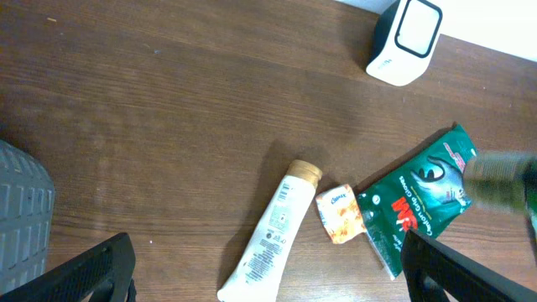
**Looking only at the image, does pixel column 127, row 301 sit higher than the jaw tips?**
No.

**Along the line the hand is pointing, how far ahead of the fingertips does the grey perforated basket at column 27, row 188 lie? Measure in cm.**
11.6 centimeters forward.

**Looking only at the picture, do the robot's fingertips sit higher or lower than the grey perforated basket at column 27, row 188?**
The robot's fingertips are lower in the picture.

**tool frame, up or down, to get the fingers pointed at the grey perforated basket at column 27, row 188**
You'd move down.

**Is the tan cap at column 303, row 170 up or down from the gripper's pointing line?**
It's down in the gripper's frame.

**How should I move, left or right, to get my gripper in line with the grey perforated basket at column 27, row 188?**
I'd say left.

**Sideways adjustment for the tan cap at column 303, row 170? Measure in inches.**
Close to 1.8 inches to the right.

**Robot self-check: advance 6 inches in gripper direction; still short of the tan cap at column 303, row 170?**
yes

